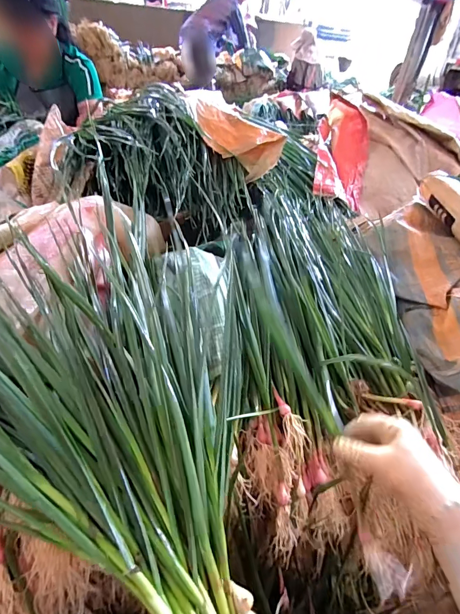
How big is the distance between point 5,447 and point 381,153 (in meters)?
1.151

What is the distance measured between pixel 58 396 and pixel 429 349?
489mm

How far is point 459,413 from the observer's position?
493 mm

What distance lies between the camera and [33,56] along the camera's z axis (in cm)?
143.8

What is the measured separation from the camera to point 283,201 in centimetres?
69.0

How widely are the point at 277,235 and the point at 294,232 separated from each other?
0.104 ft

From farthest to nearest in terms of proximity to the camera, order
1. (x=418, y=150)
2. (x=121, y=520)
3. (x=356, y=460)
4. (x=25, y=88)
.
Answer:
(x=25, y=88) → (x=418, y=150) → (x=356, y=460) → (x=121, y=520)

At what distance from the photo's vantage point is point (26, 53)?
1426mm

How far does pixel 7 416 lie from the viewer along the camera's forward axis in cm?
34.3

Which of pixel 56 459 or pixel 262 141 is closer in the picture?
pixel 56 459

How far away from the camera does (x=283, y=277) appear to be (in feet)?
1.919

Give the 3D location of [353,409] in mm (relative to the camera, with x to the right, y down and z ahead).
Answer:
(172, 142, 504)

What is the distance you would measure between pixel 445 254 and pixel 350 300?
0.669 ft

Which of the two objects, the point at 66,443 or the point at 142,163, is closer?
the point at 66,443

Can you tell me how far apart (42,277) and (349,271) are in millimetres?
482

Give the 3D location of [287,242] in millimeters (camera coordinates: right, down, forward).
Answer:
(100, -112, 633)

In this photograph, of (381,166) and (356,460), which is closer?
(356,460)

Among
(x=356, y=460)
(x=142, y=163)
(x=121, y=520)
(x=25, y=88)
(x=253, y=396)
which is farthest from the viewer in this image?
(x=25, y=88)

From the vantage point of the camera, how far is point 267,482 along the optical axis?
461 mm

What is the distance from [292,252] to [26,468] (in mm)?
477

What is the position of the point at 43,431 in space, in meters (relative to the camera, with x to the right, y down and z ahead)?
(-0.174, 0.117, 0.339)

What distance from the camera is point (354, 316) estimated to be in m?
0.575

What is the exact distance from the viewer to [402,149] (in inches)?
41.64
